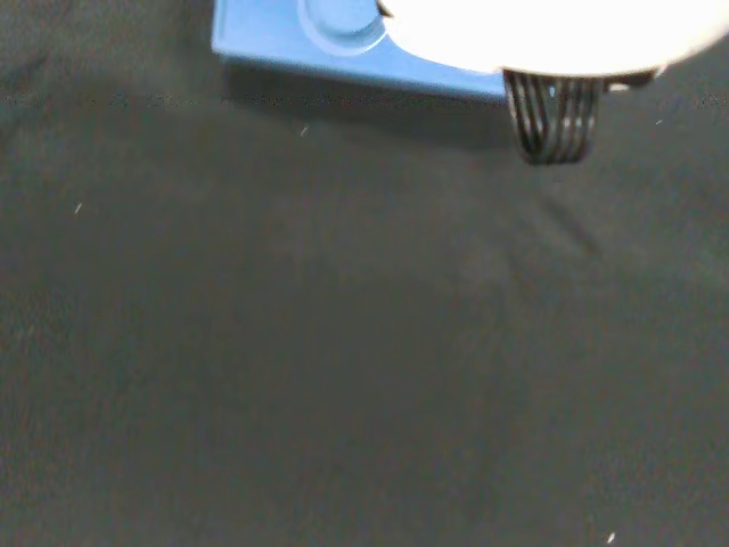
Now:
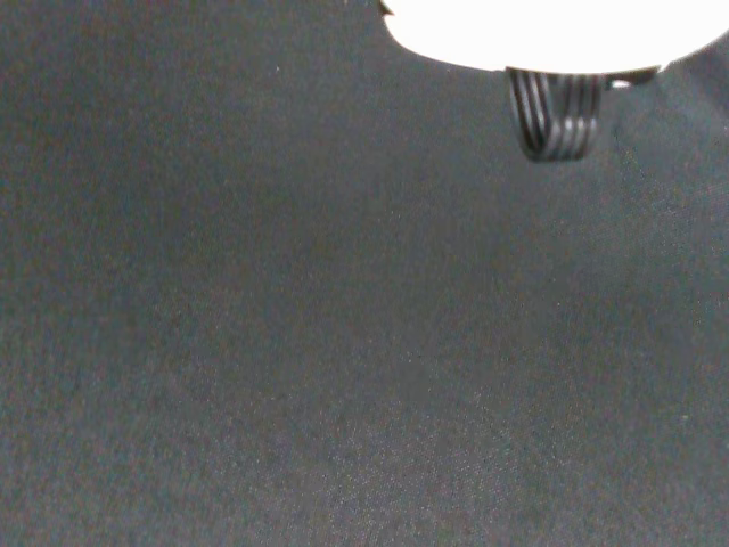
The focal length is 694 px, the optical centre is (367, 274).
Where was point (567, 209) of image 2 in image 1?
[487, 303]
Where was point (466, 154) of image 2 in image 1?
[419, 272]
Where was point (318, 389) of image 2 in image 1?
[331, 427]
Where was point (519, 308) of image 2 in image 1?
[461, 368]
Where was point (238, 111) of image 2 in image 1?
[274, 252]
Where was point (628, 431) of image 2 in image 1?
[541, 448]
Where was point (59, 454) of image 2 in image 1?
[158, 479]
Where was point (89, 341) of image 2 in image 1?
[179, 401]
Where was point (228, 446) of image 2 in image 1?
[272, 469]
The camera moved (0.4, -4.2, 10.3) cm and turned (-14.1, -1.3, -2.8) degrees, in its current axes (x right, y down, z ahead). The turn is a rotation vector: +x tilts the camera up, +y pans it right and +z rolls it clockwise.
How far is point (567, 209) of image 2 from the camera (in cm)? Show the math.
Match in image 1: (487, 303)
Lens distortion: small
Without the rotation = (487, 303) rotated by (14.1, 1.3, 2.8) degrees = (508, 136)
Parallax in y = 136 - 209 = -73 px
Pixels from centre = 136 - 274 = -138 px
Depth = (focal length · move down - pixels from centre · move ahead) / parallax = (694 · (-4.2) - (-138) · 10.3) / (-73) = (-2914.8 - (-1421.4)) / (-73) = -1493.4 / (-73) = 20.5 cm
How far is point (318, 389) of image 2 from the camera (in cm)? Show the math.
Match in image 1: (331, 427)
Lens distortion: small
Without the rotation = (331, 427) rotated by (14.1, 1.3, 2.8) degrees = (344, 252)
Parallax in y = 252 - 389 = -137 px
Pixels from centre = 252 - 274 = -22 px
Depth = (focal length · move down - pixels from centre · move ahead) / parallax = (694 · (-4.2) - (-22) · 10.3) / (-137) = (-2914.8 - (-226.6)) / (-137) = -2688.2 / (-137) = 19.6 cm
